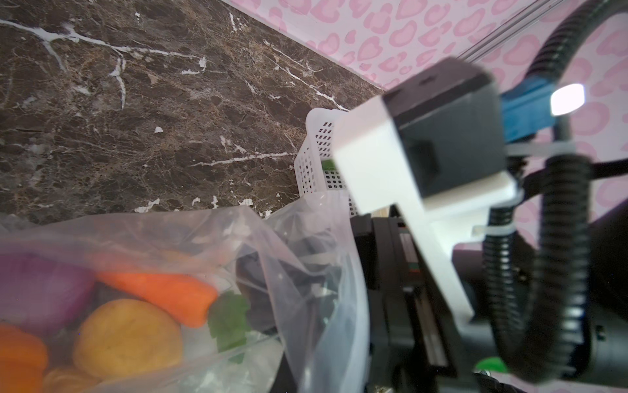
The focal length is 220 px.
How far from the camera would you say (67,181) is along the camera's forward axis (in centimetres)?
23.2

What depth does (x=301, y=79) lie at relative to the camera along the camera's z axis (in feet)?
1.636

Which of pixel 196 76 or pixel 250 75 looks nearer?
pixel 196 76

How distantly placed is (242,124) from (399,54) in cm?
55.5

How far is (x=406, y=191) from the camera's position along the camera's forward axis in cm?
6.5

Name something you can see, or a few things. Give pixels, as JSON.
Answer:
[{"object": "carrot", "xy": [159, 295]}, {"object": "purple onion", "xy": [41, 286]}, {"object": "orange pumpkin", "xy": [16, 347]}]

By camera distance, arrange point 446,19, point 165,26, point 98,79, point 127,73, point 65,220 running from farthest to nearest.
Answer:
1. point 446,19
2. point 165,26
3. point 127,73
4. point 98,79
5. point 65,220

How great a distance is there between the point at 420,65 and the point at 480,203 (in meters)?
0.816

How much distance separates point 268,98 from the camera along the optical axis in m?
0.427

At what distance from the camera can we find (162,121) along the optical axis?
0.303 m

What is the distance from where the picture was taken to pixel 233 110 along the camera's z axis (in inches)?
14.73

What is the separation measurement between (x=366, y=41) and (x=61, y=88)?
0.634m

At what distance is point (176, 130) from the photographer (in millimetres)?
311

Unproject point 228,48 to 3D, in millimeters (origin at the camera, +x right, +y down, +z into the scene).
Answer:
(-142, -254, 405)

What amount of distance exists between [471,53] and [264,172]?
0.745 metres

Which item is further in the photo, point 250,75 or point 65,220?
point 250,75

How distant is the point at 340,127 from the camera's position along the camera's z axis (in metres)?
0.068

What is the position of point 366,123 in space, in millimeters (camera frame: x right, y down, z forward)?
(17, -19, 62)
